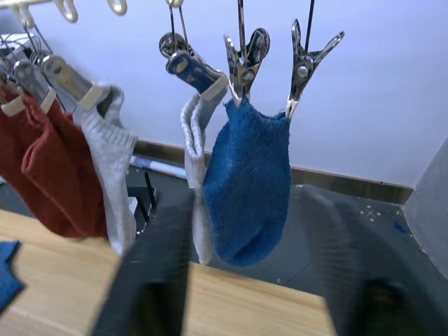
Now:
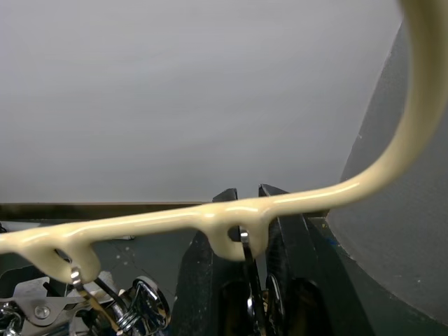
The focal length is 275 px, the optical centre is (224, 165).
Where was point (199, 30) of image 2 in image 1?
out of view
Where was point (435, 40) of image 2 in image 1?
out of view
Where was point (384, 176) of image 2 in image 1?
out of view
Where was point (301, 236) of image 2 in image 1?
on the gripper
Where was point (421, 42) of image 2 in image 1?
out of view
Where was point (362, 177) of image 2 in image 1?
out of view
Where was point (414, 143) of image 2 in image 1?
out of view
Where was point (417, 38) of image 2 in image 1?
out of view
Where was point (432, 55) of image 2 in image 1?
out of view
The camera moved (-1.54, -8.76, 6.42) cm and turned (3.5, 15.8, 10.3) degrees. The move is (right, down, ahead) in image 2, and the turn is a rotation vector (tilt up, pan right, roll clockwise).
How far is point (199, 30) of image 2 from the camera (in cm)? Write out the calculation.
Same point in image 1: out of view, so can't triangulate
Depth by eye ~ 63.3 cm
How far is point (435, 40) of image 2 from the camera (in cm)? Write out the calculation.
Same point in image 1: out of view, so can't triangulate
Depth by eye ~ 6.0 cm
